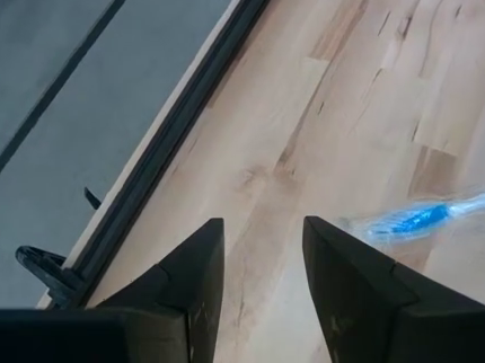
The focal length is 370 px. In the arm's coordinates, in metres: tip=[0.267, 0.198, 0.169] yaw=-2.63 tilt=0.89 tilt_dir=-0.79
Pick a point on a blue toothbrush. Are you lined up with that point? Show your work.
Blue toothbrush: at (481, 201)
Spot straight below the gripper: (330, 305)
Offset right in the picture: about 0.076 m
Offset up in the picture: about 0.021 m
Picture right, in the arm's axes = (cos(yaw), sin(yaw)) = (cos(-2.63), sin(-2.63)) = (-0.872, -0.490)
Picture up, in the arm's axes = (-sin(yaw), cos(yaw)) = (0.490, -0.872)
Move = offset right * picture right + offset up * picture up = 0.076 * (-0.872, -0.490) + 0.021 * (0.490, -0.872) = (-0.056, -0.056) m
New position = tip + move = (0.267, 0.198) + (-0.056, -0.056) = (0.211, 0.142) m
Length of the move = sqrt((-0.056)^2 + (-0.056)^2) = 0.079 m
Lined up (within 0.02 m)? 0.079 >= 0.02, so no
